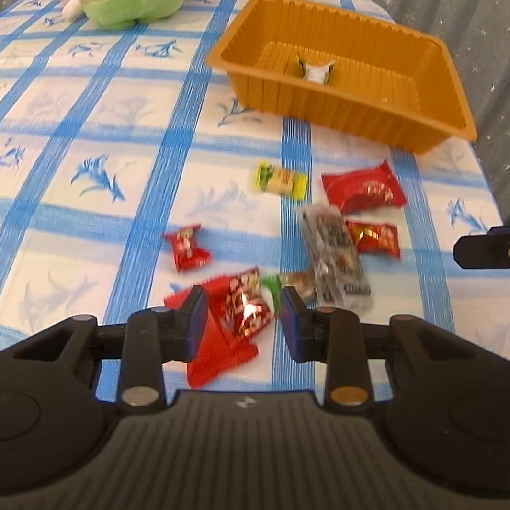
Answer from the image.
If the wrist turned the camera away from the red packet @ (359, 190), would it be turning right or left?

Left.

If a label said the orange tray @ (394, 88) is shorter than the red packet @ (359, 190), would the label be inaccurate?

Yes.

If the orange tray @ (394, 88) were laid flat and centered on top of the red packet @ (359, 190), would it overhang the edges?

Yes.

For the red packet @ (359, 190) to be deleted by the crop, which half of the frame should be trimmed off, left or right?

Right.

